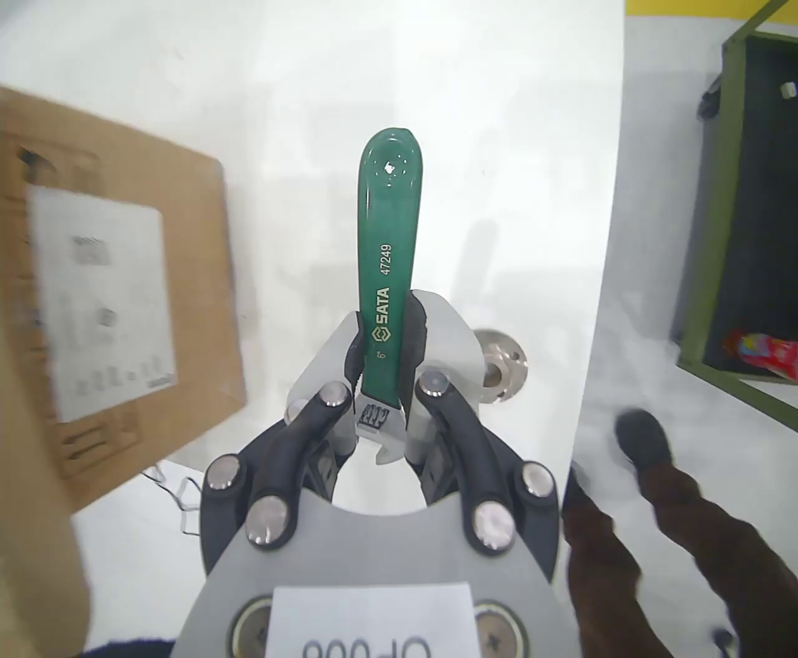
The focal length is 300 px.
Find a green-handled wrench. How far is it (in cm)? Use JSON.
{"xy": [386, 212], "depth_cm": 10.5}
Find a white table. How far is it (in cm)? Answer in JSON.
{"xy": [499, 124], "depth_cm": 19.9}
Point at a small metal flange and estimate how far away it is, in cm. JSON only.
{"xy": [499, 366], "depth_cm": 20.4}
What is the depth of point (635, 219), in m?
0.692
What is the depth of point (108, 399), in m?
0.178
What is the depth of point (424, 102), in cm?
20.9
